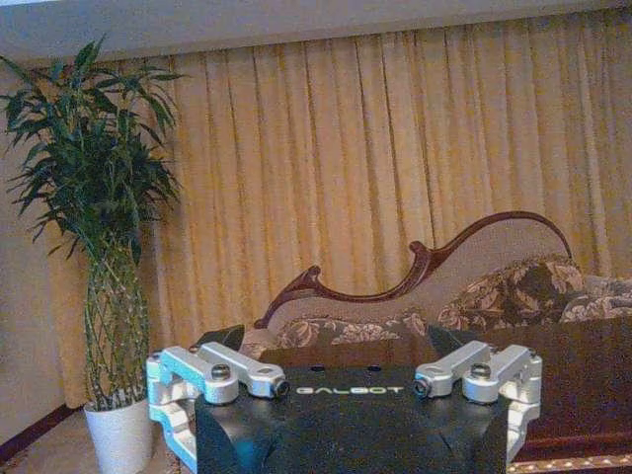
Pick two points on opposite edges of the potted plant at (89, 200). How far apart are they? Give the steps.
Real size: about 176.6 cm
Opposite edges: (89, 42), (89, 425)
Size in pixels = 425 - 42 = 383 px
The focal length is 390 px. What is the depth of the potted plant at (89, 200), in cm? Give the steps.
Distance = focal length * real size / size in pixels = 390 * 176.6 / 383 = 179.8 cm
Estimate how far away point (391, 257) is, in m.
2.569
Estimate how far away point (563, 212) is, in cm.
259.7
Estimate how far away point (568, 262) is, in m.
1.796
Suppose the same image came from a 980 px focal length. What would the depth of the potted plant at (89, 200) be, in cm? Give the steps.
Distance = focal length * real size / size in pixels = 980 * 176.6 / 383 = 451.9 cm
